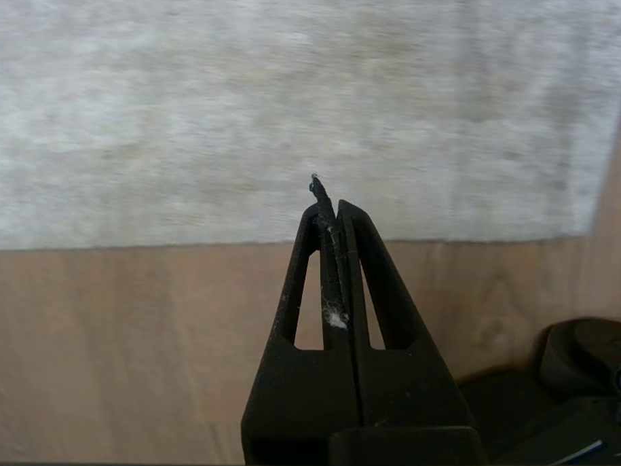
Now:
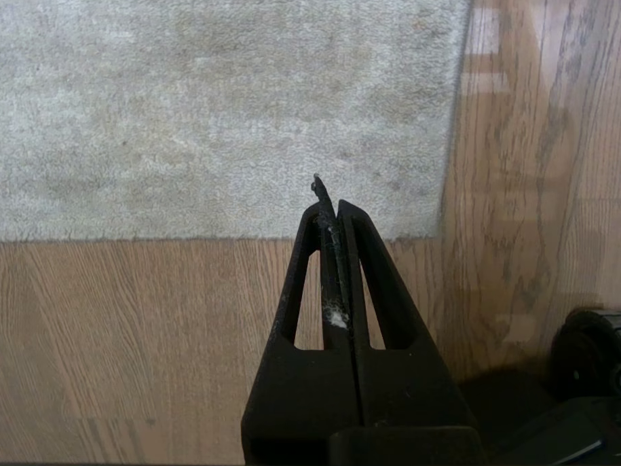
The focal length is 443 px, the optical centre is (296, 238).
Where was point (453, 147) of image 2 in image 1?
[615, 146]
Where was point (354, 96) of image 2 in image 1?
[529, 96]
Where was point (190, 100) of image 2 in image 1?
[358, 101]
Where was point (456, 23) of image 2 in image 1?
out of view
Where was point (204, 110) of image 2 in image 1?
[371, 111]
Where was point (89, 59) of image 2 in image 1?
[260, 61]
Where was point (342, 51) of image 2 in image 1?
[520, 51]
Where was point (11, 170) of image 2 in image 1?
[166, 175]
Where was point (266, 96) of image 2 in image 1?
[436, 97]
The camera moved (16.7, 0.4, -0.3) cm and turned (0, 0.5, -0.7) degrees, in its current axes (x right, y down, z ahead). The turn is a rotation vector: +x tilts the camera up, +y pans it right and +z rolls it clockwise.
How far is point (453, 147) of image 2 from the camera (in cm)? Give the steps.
In image 1: (615, 146)
Lens distortion: small
Corrected for the turn = (615, 146) rotated by (0, -0.5, 0.7) degrees = (610, 150)
Shift in x = 610 - 453 = 157 px
Pixels from centre = 610 - 296 = 314 px
Depth = (focal length × move right - pixels from centre × move ahead) / shift = (443 × 16.7 - 314 × (-0.3)) / 157 = (7398.1 - (-94.2)) / 157 = 7492.3 / 157 = 47.7 cm
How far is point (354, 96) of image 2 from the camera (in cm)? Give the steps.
In image 1: (529, 96)
Lens distortion: small
Corrected for the turn = (529, 96) rotated by (0, -0.5, 0.7) degrees = (526, 99)
Shift in x = 526 - 354 = 172 px
Pixels from centre = 526 - 296 = 230 px
Depth = (focal length × move right - pixels from centre × move ahead) / shift = (443 × 16.7 - 230 × (-0.3)) / 172 = (7398.1 - (-69)) / 172 = 7467.1 / 172 = 43.4 cm
